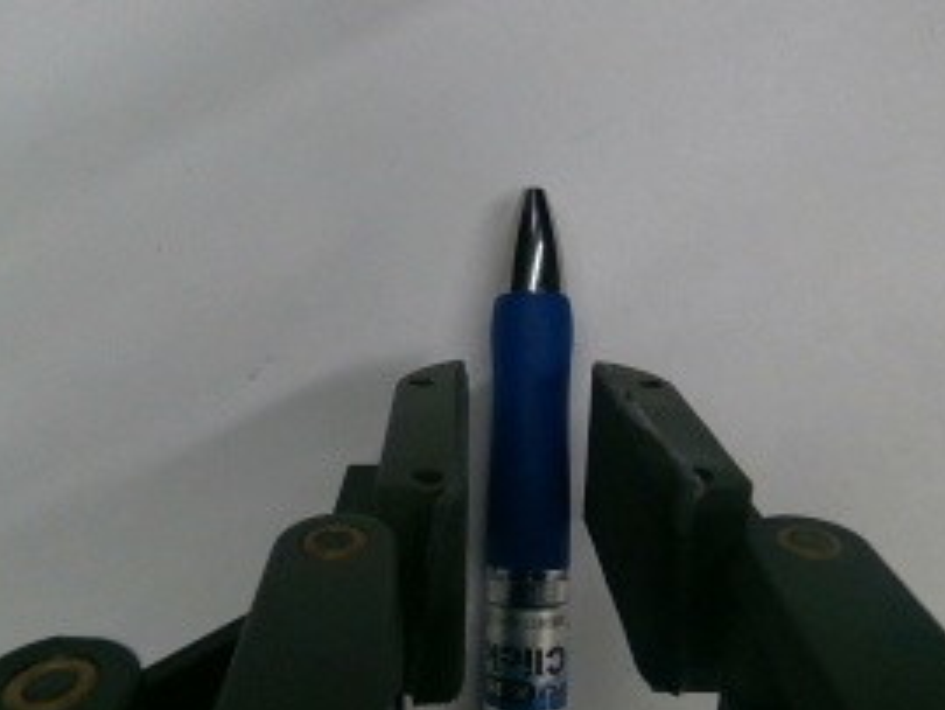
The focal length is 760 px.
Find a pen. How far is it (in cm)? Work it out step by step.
Position in the image: (523, 690)
Edge pixels: (486, 514), (567, 513)
Span in the image = sqrt((567 - 486)^2 + (514 - 513)^2) = 81 px
Actual span ≈ 1.0 cm
Depth = focal length * actual span / span in the image = 760 * 1.0 / 81 = 9.4 cm
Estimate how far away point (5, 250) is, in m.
0.104
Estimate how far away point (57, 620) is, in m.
0.104
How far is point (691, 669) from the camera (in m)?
0.078
